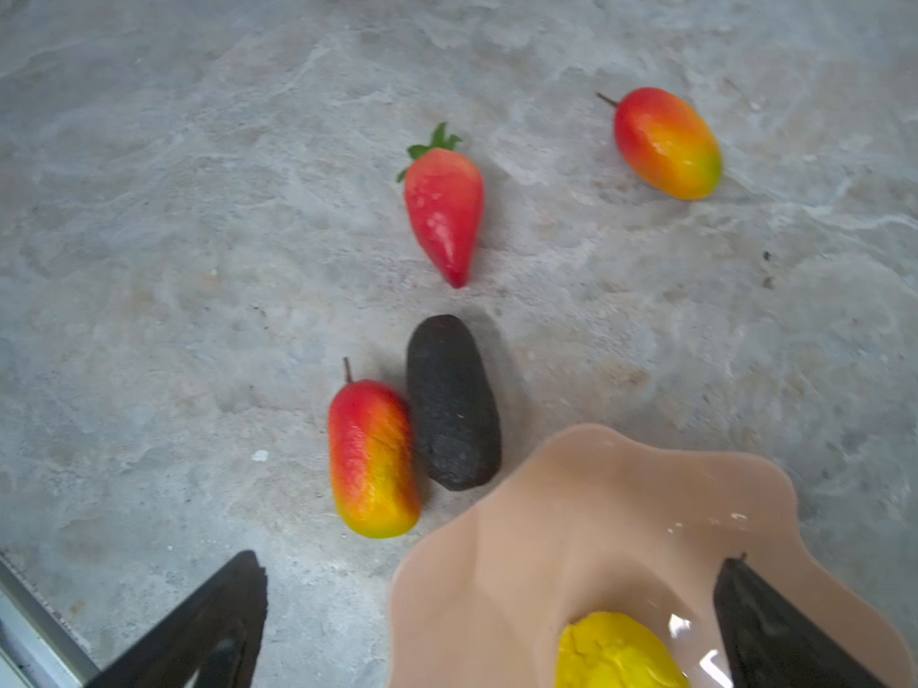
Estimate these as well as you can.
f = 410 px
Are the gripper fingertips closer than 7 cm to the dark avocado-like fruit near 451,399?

no

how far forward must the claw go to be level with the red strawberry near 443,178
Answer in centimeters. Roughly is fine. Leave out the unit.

18

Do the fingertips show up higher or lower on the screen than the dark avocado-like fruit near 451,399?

lower

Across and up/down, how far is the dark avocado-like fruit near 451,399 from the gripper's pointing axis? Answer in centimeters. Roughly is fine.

left 3 / down 4

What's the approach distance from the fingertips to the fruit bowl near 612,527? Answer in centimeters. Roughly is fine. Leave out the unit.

11

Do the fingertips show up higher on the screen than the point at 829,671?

yes

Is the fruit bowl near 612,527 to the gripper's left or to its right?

right

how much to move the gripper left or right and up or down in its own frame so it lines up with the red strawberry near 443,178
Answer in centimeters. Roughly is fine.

left 3 / up 6

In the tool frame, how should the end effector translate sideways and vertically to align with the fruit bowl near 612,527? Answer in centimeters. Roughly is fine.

right 6 / down 12

